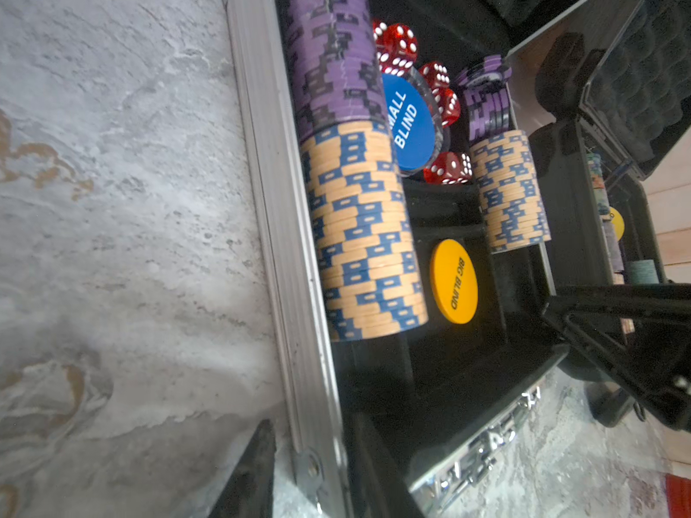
the yellow disc marked BIG BLIND at [454, 286] left or right of hand: right
